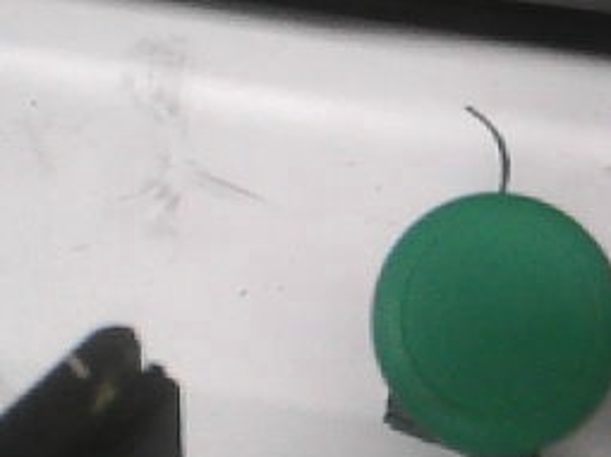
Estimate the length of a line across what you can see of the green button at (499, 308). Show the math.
True span ≈ 3.9 cm
Edges: (499, 195), (499, 455)
Span in the image = 455 - 195 = 260 px
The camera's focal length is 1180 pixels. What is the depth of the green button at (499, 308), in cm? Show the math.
Depth = focal length × true span / span in the image = 1180 × 3.9 / 260 = 17.7 cm
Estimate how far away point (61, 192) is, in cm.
26.0
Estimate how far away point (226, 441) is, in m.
0.239
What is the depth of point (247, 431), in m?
0.240
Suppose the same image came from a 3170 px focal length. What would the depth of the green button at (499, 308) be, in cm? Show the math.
Depth = focal length × true span / span in the image = 3170 × 3.9 / 260 = 47.5 cm
